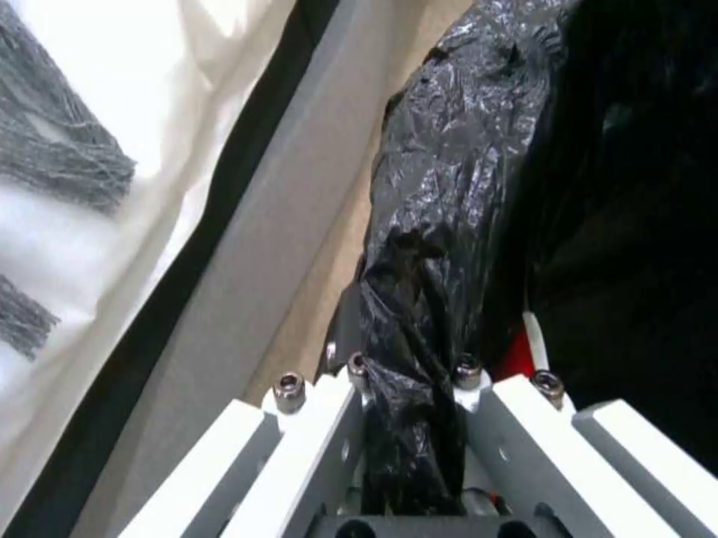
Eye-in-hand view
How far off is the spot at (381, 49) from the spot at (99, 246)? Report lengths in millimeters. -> That's roughly 630 millimeters.
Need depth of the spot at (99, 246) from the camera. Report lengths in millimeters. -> Looks like 241 millimeters.
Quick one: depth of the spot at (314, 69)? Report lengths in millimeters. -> Roughly 555 millimeters from the viewpoint.
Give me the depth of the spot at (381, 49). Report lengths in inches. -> The depth is 29.0 inches.
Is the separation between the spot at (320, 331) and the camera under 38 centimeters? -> no
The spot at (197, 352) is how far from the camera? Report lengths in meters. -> I'd estimate 0.448 meters.
